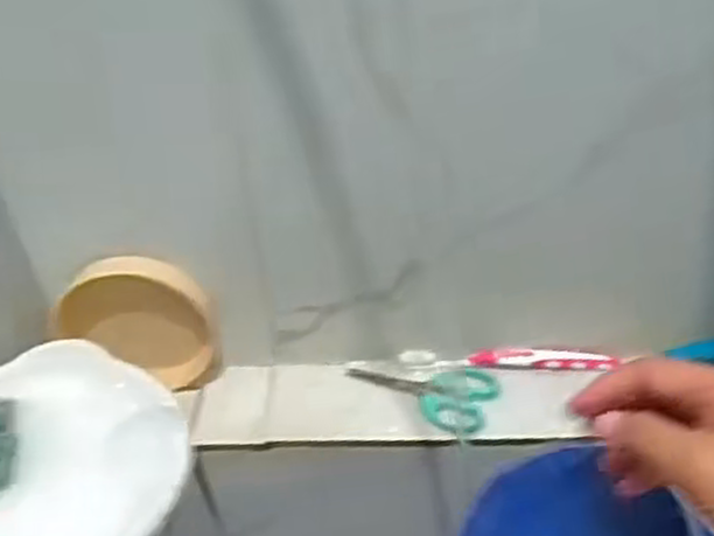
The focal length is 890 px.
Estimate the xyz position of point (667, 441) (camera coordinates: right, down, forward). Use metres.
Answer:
(0.122, 0.068, 0.340)

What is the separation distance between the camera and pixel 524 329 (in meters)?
0.73

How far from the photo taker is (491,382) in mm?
708

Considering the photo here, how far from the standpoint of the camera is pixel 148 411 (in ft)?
2.02

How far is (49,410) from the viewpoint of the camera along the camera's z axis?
2.046 feet

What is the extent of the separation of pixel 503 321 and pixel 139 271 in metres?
0.29

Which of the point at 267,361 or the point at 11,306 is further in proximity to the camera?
the point at 267,361

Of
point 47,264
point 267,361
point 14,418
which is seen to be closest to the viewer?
point 14,418

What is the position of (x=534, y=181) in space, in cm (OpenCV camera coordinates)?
(13.0, -6.3, 64.2)

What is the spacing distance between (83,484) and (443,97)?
1.142 feet

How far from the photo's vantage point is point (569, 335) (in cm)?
72.4

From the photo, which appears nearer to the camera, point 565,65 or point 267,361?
point 565,65

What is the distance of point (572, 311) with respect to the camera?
70.9 cm

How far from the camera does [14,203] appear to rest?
67.0cm

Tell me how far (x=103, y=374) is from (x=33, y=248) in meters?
0.12

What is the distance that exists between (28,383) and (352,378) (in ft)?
0.81

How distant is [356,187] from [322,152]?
37mm

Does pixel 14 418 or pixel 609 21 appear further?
pixel 14 418

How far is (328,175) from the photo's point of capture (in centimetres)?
64.5

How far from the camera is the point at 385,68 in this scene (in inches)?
23.61

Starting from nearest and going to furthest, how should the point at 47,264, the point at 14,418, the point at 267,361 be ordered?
the point at 14,418, the point at 47,264, the point at 267,361

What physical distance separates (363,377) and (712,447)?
42.3 centimetres

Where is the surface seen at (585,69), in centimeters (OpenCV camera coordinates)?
(15.2, -13.3, 58.5)
